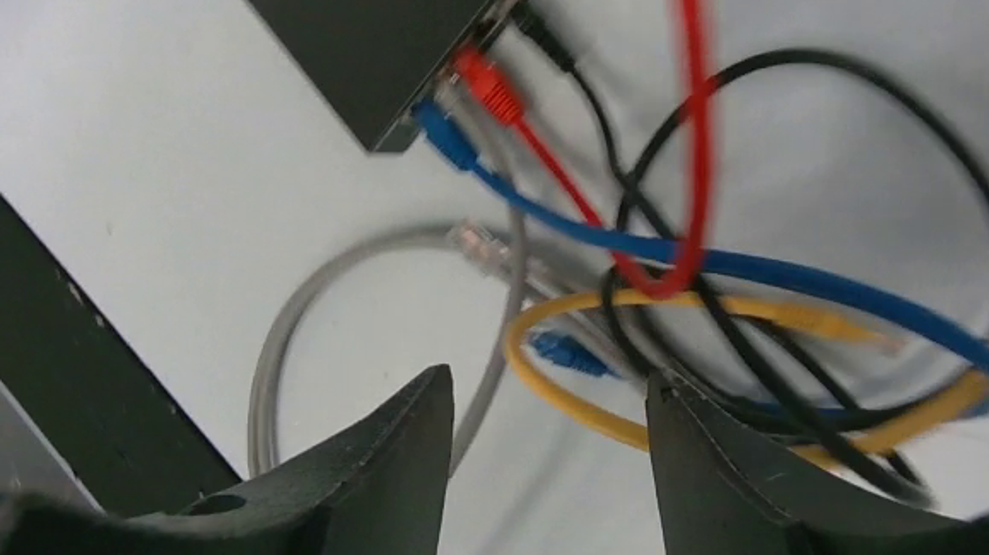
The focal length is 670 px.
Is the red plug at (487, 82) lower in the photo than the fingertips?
no

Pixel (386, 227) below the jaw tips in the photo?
no

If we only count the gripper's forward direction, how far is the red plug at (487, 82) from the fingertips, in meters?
0.154

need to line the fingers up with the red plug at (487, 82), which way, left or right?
left

